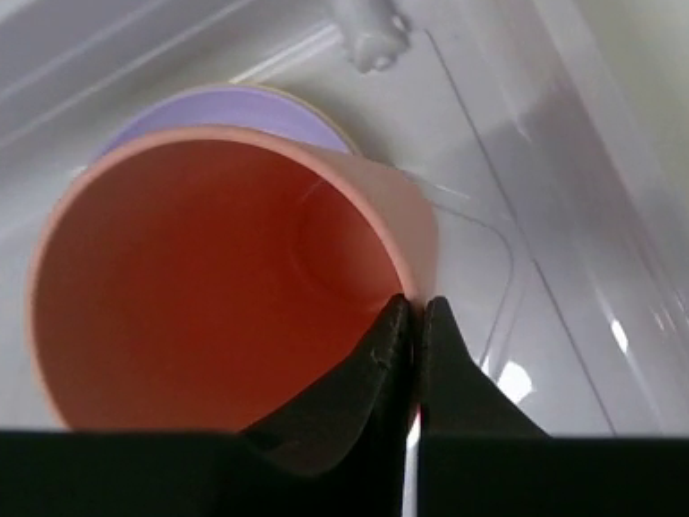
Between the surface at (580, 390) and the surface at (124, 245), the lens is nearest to the surface at (124, 245).
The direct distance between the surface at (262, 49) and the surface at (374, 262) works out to 205 mm.
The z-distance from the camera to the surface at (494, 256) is 355 mm.
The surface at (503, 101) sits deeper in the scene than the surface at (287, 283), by 119 mm.
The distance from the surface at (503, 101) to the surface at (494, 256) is 81 mm.
